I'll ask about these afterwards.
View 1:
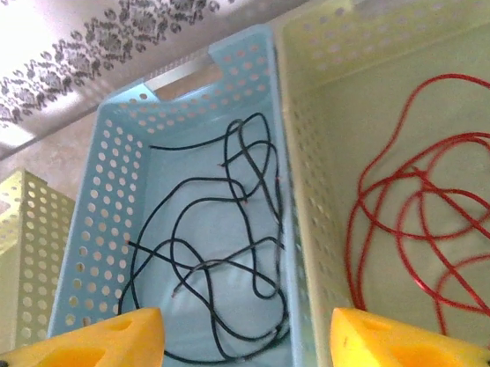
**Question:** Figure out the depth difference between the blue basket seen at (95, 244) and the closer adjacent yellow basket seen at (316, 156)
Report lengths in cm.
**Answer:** 4.5 cm

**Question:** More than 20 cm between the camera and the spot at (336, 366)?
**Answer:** no

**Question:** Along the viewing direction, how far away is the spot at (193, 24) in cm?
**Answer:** 46.3 cm

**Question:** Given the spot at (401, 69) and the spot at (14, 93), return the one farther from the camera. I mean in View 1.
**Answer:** the spot at (14, 93)

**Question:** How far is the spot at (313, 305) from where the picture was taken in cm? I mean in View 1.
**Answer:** 18.4 cm

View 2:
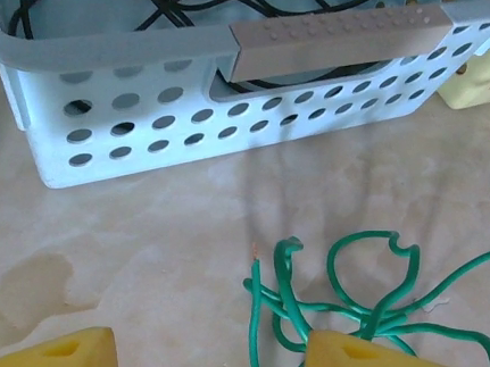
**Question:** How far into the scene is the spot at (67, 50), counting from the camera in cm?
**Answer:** 10.4 cm

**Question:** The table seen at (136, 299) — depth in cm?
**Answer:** 16.1 cm

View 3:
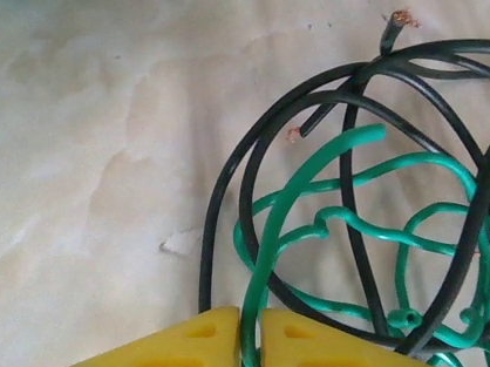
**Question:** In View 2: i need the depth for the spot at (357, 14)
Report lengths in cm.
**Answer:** 13.8 cm

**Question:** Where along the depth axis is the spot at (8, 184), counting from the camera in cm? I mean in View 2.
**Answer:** 16.9 cm

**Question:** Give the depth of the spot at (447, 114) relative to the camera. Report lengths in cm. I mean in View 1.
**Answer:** 28.0 cm

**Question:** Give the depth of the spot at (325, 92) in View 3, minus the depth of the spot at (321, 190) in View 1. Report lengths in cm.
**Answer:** -14.1 cm

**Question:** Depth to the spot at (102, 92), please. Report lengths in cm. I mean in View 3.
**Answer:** 13.3 cm

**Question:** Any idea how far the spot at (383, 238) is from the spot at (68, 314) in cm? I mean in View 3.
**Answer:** 8.7 cm

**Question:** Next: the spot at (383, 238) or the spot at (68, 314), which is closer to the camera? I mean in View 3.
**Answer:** the spot at (68, 314)

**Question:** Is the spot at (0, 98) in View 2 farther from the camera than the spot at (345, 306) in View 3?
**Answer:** yes

